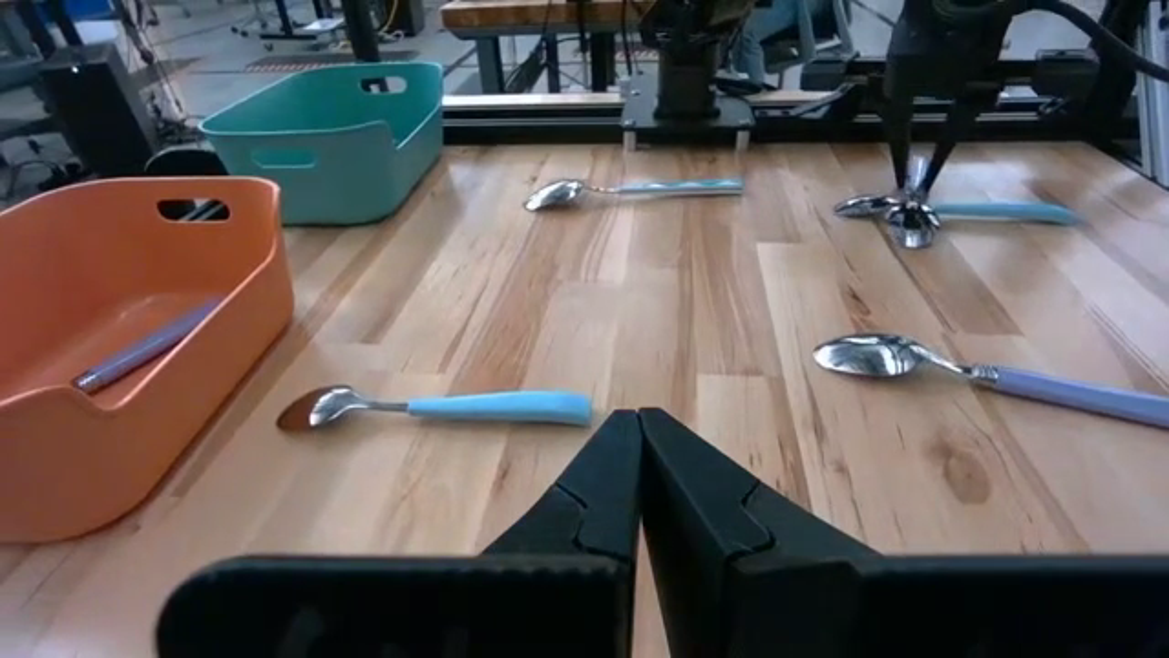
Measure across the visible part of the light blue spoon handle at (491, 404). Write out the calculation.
Real size: about 8.8 cm
Endpoints: (410, 401), (590, 409)
Size in the image = sqrt((590 - 410)^2 + (409 - 401)^2) = 180 px
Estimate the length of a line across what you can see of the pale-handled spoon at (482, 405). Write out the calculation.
Real size: about 15.4 cm
Endpoints: (285, 409), (590, 403)
Size in the image = sqrt((590 - 285)^2 + (409 - 403)^2) = 305 px
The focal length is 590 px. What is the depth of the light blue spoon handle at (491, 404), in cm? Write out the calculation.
Distance from the camera = focal length * real size / size in the image = 590 * 8.8 / 180 = 28.8 cm
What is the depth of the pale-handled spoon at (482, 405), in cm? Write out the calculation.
Distance from the camera = focal length * real size / size in the image = 590 * 15.4 / 305 = 29.8 cm
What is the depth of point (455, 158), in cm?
57.6
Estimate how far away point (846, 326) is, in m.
0.330
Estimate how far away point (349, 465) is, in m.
0.266
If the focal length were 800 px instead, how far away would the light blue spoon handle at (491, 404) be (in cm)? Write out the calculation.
Distance from the camera = focal length * real size / size in the image = 800 * 8.8 / 180 = 39.1 cm
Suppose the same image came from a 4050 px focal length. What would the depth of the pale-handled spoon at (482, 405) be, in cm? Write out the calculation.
Distance from the camera = focal length * real size / size in the image = 4050 * 15.4 / 305 = 204.5 cm
